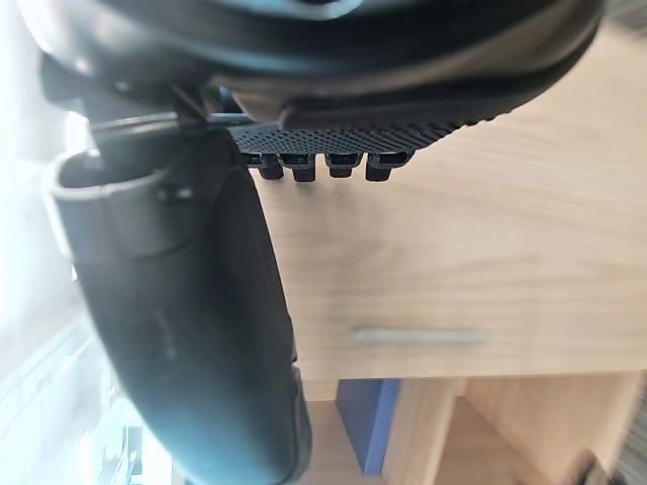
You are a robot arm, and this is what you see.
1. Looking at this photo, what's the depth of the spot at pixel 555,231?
0.34 m
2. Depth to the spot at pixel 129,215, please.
0.05 m
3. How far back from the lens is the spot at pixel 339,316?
0.30 m
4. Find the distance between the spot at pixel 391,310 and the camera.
0.31 m
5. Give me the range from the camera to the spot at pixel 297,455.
0.08 m
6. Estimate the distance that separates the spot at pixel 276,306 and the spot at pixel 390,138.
0.06 m
